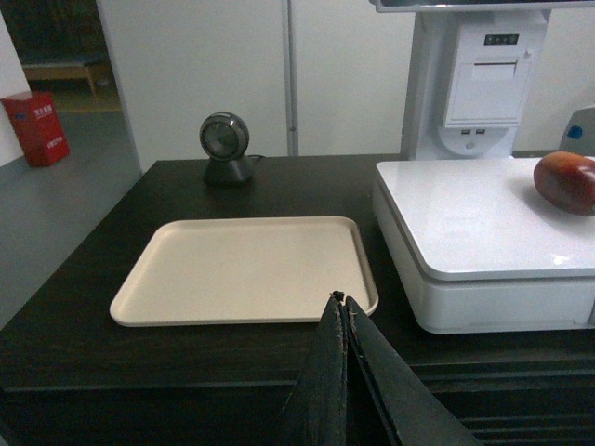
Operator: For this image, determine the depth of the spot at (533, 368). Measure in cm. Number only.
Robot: 35.5
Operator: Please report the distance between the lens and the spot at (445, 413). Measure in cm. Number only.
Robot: 6.3
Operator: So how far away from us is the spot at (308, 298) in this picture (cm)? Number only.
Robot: 43.5
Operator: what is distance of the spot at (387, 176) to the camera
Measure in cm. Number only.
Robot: 52.3
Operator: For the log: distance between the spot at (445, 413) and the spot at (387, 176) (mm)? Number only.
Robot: 481
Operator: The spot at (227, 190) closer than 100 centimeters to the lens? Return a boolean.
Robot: true
